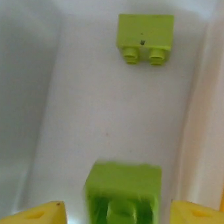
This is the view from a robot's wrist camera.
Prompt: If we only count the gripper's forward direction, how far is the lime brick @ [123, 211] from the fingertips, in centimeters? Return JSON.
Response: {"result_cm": 2.2}

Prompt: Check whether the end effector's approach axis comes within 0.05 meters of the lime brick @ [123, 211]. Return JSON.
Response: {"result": true}

